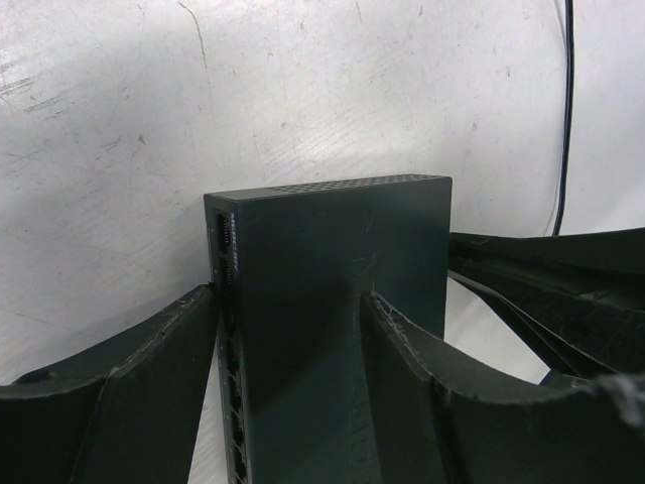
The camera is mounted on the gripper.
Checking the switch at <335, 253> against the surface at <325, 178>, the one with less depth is the switch at <335, 253>.
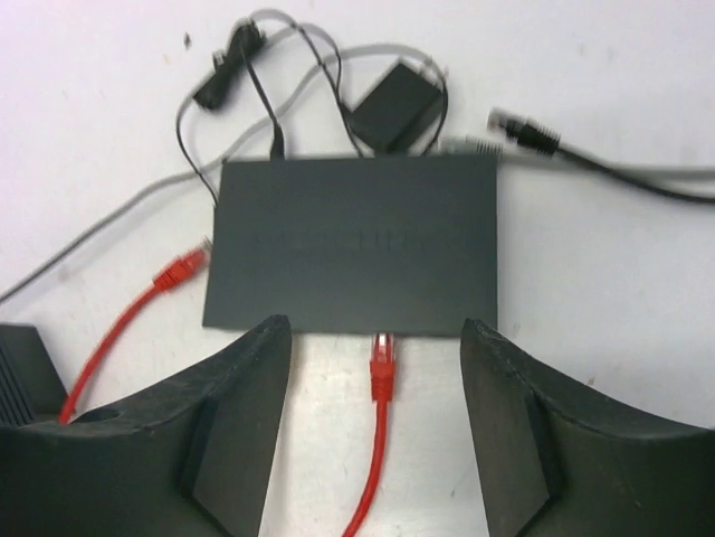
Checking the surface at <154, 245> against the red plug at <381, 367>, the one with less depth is the red plug at <381, 367>.
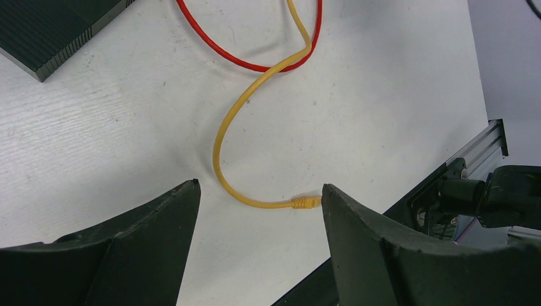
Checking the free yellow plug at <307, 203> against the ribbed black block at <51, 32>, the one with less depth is the ribbed black block.
